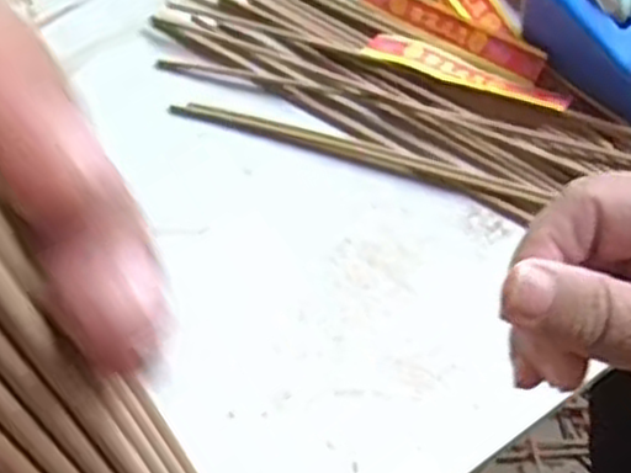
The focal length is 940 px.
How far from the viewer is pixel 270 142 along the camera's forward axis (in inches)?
20.48

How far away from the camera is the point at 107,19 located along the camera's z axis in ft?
1.906

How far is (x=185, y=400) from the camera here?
1.473 feet

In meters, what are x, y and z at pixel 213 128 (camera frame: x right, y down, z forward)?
(-0.050, -0.055, 0.529)

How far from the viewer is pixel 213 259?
0.490m

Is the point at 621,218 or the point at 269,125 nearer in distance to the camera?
the point at 621,218

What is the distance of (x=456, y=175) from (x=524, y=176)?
0.116 feet

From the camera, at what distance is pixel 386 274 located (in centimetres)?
46.8

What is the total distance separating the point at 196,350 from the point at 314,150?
12.4 centimetres

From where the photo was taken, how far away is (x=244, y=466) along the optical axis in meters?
0.429

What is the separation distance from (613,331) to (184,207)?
311mm

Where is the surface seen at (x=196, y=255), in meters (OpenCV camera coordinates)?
(-0.056, 0.011, 0.492)

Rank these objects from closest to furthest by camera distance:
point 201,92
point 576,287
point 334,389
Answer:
point 576,287 < point 334,389 < point 201,92

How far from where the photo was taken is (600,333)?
0.765 feet

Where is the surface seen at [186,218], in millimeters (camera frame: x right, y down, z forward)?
(-62, -7, 504)

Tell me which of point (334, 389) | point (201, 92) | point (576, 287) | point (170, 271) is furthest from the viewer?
point (201, 92)

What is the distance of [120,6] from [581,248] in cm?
40.4

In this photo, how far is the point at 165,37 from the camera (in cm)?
56.6

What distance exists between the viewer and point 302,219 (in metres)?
0.493

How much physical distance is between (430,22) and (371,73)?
0.146 feet

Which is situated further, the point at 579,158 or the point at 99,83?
the point at 99,83

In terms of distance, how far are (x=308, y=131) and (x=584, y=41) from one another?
152mm
